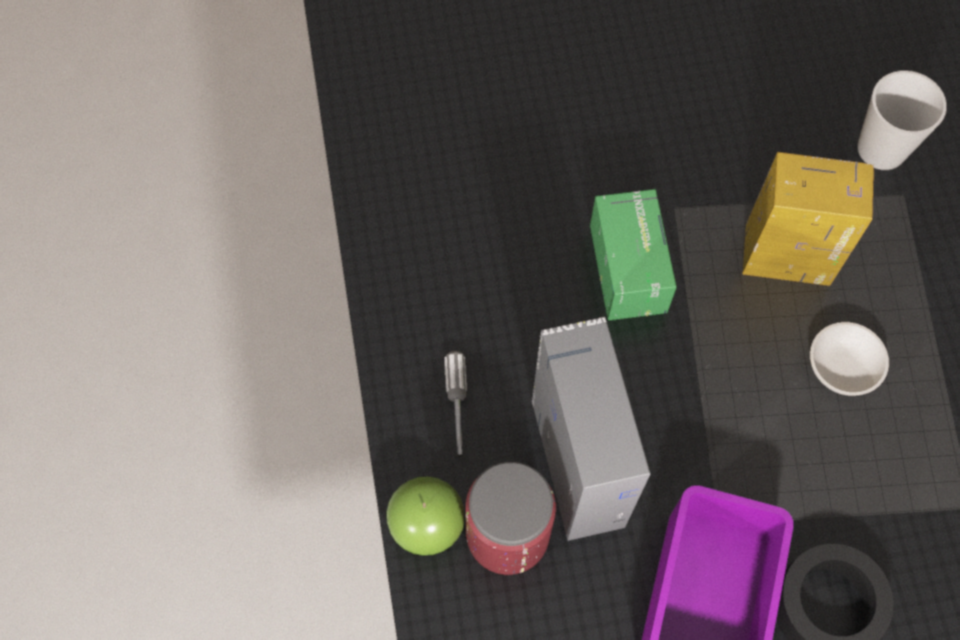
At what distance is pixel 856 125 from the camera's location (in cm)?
152.2

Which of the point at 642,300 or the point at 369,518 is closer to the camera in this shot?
the point at 642,300

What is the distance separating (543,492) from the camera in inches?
47.46

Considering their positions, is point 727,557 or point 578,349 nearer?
point 578,349

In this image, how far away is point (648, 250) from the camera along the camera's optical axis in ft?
4.515

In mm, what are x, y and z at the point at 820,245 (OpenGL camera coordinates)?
(365, 80, -1354)

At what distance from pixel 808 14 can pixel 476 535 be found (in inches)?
32.00

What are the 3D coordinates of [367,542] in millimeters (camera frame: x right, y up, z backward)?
(-204, -403, -2283)

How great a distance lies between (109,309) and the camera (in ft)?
8.057

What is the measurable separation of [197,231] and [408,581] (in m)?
1.381

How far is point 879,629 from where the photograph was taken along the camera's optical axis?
4.088 ft

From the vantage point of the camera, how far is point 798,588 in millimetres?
1261

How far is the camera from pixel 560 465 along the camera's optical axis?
1.258m

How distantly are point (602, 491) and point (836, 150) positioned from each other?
592mm

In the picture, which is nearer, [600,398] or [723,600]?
[600,398]

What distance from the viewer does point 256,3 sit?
2.733 metres

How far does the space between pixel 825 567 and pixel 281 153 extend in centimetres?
161.0
